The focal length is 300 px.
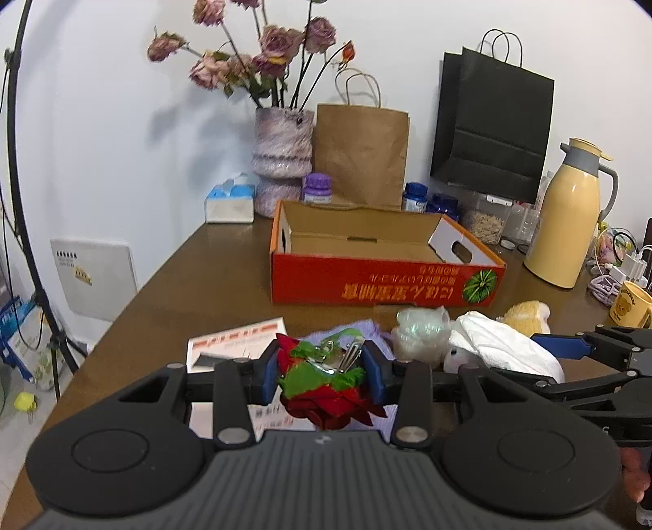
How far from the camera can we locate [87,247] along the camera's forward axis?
0.796 meters

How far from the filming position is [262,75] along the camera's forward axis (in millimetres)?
481

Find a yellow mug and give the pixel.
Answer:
[630,304]

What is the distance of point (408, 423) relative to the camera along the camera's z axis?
64 millimetres

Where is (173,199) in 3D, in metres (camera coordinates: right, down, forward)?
(-0.410, -0.198, 0.741)

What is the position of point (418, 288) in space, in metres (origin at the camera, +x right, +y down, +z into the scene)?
(0.120, 0.021, 0.376)

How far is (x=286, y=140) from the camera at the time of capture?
0.555 m

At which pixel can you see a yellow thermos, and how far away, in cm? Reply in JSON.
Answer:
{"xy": [567, 228], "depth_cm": 45.8}

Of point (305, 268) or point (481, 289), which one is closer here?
point (305, 268)

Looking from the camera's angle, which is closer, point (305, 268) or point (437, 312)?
point (437, 312)

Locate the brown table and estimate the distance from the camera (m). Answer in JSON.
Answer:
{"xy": [212, 281], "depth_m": 0.399}

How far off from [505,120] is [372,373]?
0.673 meters

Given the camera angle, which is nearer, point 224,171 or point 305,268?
point 305,268

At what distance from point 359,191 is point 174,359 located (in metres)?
0.514

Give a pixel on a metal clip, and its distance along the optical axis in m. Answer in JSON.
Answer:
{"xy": [351, 355], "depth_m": 0.129}

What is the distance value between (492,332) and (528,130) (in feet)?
1.951

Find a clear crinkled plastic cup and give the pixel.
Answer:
(420, 332)

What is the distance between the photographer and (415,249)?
574mm

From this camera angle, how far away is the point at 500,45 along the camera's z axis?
514mm

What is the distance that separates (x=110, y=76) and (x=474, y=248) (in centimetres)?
99.3

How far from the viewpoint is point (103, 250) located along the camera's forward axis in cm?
80.2

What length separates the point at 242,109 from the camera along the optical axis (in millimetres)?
637
